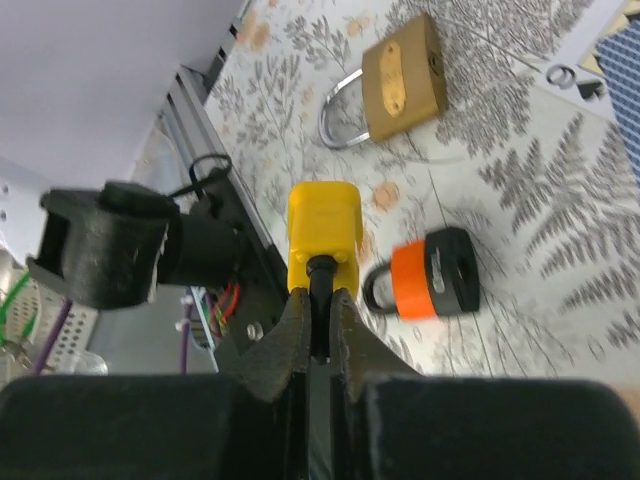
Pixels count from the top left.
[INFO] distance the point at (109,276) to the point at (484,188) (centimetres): 23.7
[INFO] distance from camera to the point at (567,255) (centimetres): 19.2
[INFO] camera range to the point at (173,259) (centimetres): 32.7
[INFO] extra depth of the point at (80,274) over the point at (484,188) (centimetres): 5.4
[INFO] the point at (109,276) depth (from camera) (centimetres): 28.3
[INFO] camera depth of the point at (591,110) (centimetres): 19.4
